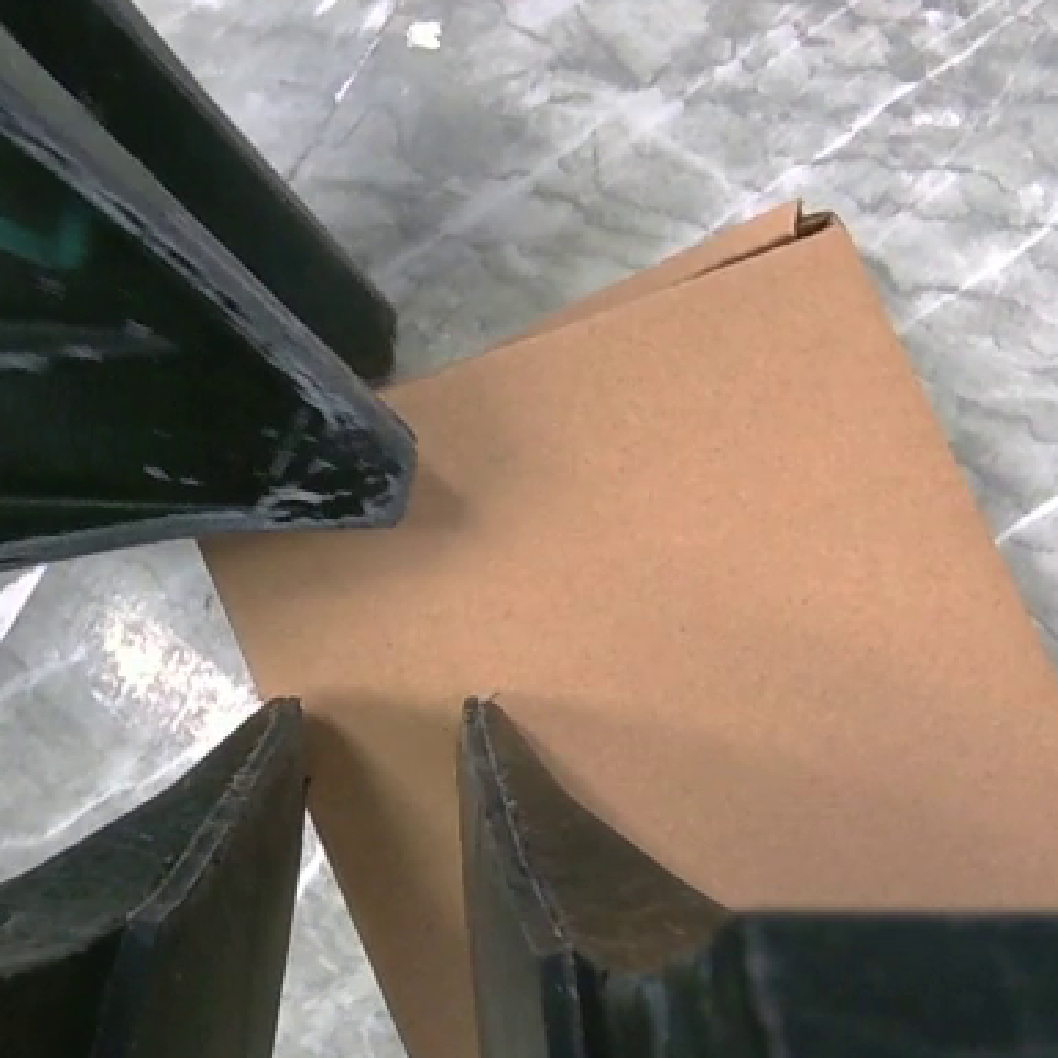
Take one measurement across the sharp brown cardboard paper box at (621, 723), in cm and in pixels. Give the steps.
True size: about 10.6 cm
Edge pixels: (332, 862), (994, 545)
Size in the image = sqrt((994 - 332)^2 + (862 - 545)^2) = 734 px
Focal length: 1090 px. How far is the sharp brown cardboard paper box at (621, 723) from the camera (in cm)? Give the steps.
Depth = focal length * true size / size in the image = 1090 * 10.6 / 734 = 15.7 cm
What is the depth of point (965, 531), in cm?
15.5
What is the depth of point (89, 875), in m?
0.087
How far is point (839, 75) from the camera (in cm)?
19.2
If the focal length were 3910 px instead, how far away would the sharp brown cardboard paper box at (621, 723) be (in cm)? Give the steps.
Depth = focal length * true size / size in the image = 3910 * 10.6 / 734 = 56.5 cm
